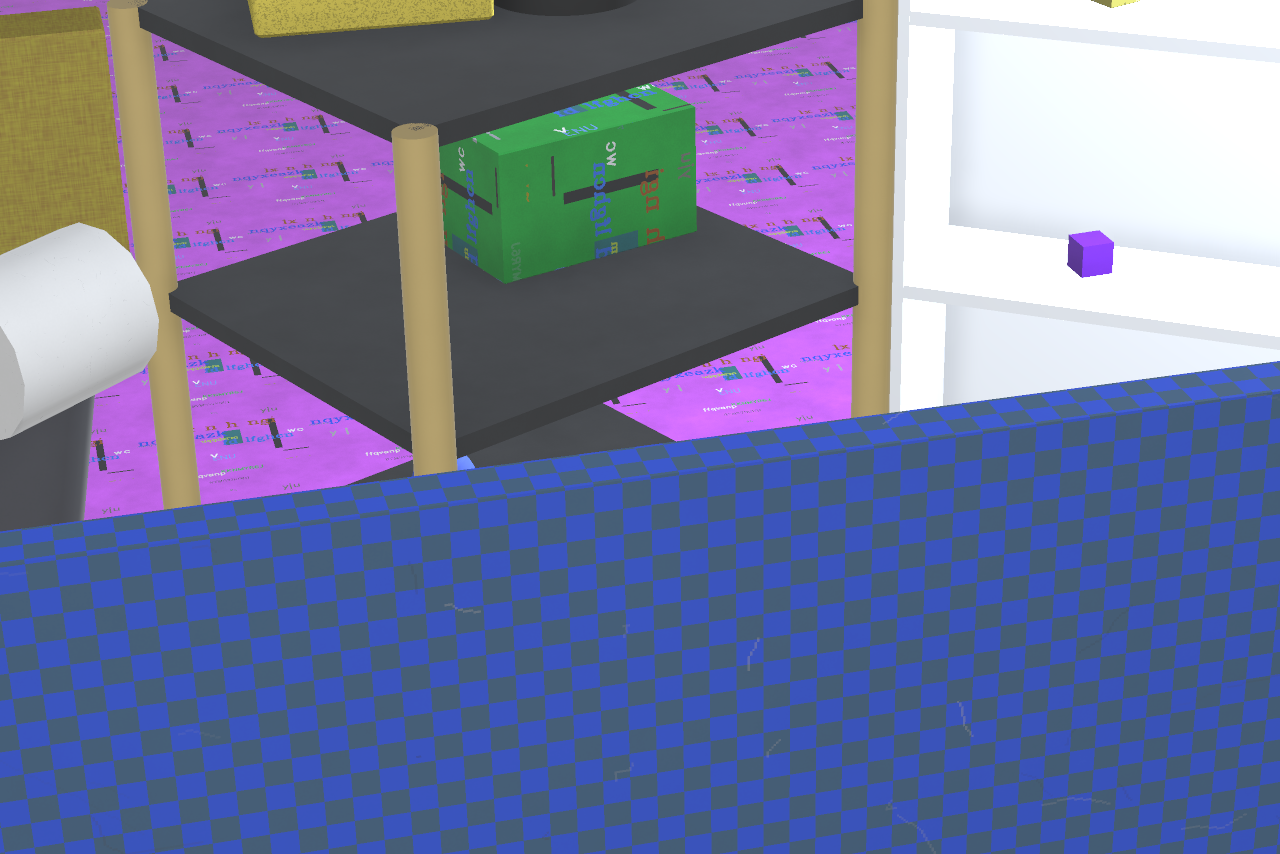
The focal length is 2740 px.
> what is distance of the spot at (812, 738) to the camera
About 0.88 meters from the camera.
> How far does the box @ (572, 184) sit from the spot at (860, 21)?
It comes to 0.18 meters.
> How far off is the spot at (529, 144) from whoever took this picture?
Somewhere near 1.40 meters.
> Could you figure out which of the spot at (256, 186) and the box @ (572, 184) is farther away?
Looks like the spot at (256, 186).
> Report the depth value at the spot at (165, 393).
Maybe 1.44 meters.
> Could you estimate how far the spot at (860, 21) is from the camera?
Roughly 1.35 meters from the viewpoint.
